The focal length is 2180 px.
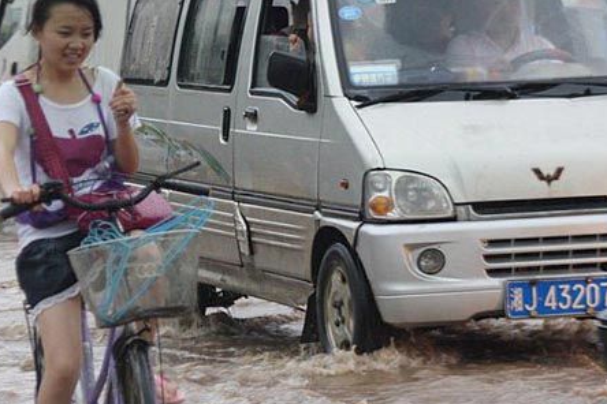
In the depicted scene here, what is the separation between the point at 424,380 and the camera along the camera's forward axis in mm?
9558

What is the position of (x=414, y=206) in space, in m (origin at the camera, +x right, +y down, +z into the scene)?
(0.48, 0.02, 9.50)

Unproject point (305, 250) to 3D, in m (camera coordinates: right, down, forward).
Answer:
(0.01, 0.23, 10.20)

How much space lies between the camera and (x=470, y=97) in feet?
32.7

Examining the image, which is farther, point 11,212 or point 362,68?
point 362,68

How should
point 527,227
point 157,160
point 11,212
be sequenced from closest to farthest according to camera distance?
point 11,212 → point 527,227 → point 157,160

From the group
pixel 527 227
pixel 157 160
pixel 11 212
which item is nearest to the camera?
pixel 11 212

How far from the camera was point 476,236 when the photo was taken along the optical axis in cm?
946

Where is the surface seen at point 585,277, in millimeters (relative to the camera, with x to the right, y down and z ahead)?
(1226, 330, 9552)

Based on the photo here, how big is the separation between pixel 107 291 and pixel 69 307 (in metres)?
0.51

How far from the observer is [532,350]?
34.6ft

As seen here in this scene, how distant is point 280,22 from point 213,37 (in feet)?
2.21

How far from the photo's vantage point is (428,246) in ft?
30.9

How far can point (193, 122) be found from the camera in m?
11.3

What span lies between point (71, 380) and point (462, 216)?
11.1 ft

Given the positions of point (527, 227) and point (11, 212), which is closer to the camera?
point (11, 212)

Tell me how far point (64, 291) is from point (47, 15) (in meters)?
0.83

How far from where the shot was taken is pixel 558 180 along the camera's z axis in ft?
31.6

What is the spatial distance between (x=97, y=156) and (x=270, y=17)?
4.30 metres

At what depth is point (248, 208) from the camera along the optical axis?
35.3ft

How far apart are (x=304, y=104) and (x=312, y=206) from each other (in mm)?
479

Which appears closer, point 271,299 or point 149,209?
point 149,209

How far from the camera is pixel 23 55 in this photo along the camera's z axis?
17.9m
